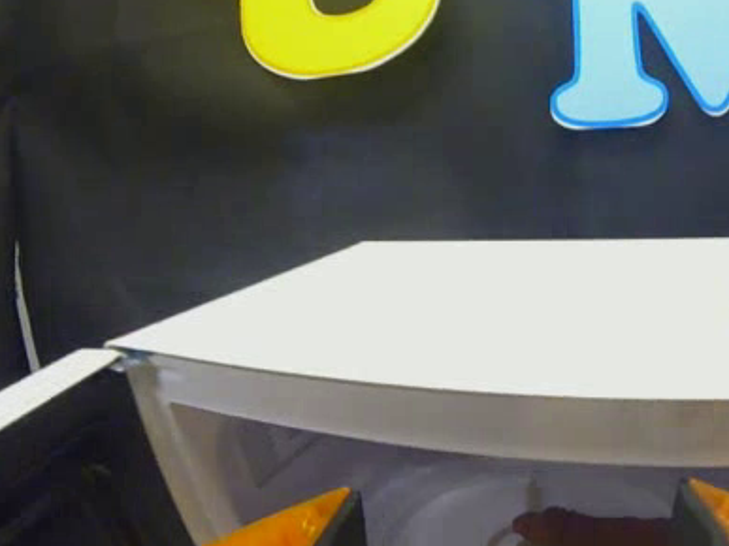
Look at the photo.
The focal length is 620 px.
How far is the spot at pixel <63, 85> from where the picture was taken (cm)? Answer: 81.2 cm
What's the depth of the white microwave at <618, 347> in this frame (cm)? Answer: 16.8 cm
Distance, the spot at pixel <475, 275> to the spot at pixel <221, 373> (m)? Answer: 0.143 m
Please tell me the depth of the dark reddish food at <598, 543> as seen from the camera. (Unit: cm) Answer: 30.0 cm
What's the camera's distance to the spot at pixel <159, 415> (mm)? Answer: 224 mm
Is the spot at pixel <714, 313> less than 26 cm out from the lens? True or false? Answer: true
